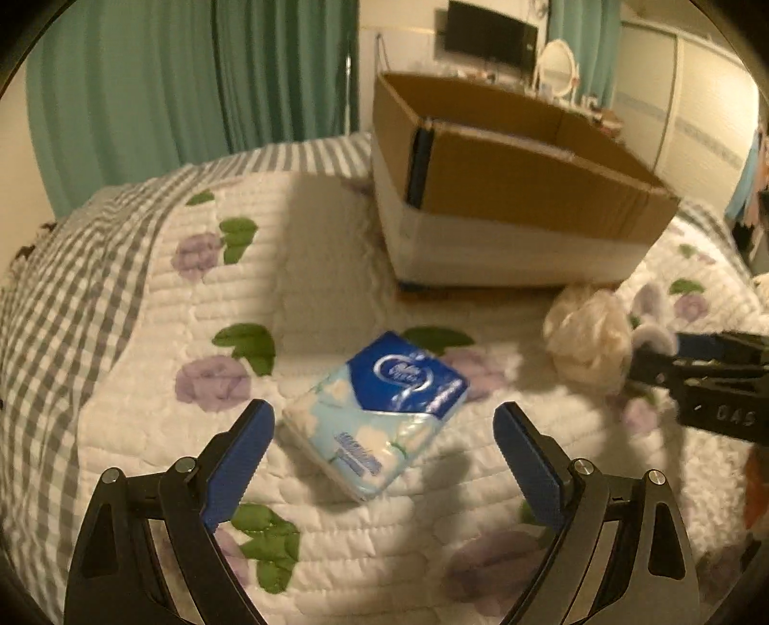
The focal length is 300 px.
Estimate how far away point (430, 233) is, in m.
0.14
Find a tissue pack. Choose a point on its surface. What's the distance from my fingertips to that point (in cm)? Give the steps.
Where the fingertips would meet: at (381, 400), depth ≈ 13.1 cm
Tissue pack: at (378, 414), depth ≈ 11.7 cm
Forward = object depth - fingertip depth = 11.7 - 13.1 = -1.4 cm
Right of the fingertips ≈ -0.1 cm
Down from the fingertips ≈ 0.2 cm
Distance = √(forward² + right² + down²) = √((-1.4)² + (-0.1)² + 0.2²) = 1.4 cm
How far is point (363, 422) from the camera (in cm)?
11.4
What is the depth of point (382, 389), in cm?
12.5
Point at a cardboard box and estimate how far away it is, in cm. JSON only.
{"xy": [510, 193], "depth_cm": 11.5}
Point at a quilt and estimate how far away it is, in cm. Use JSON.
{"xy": [159, 346], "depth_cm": 15.2}
